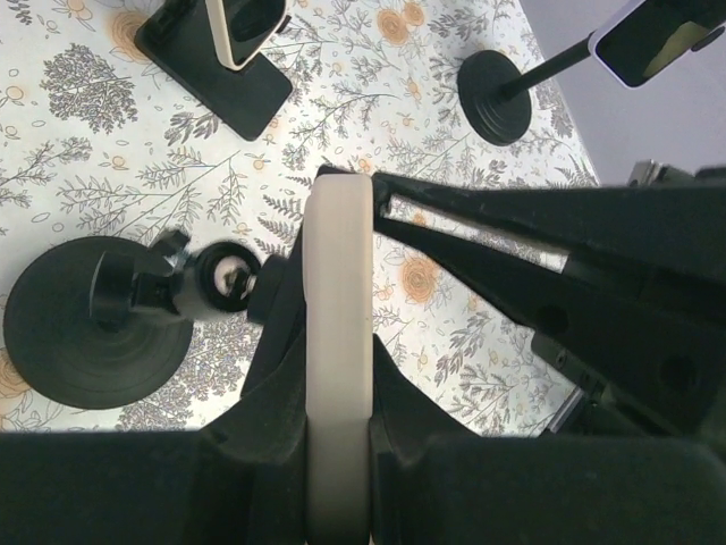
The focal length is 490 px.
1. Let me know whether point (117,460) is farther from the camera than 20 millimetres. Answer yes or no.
yes
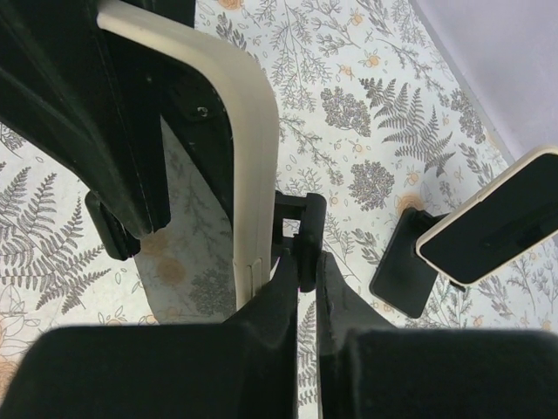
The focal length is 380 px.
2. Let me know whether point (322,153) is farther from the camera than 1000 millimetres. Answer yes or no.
no
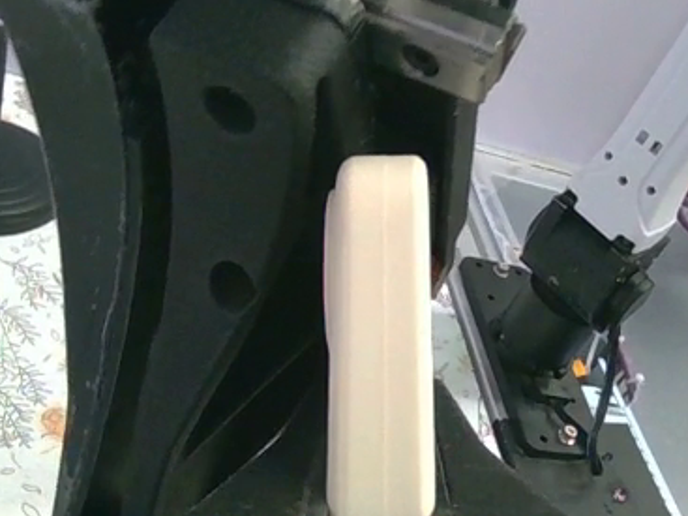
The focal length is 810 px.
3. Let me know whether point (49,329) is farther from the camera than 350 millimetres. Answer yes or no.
yes
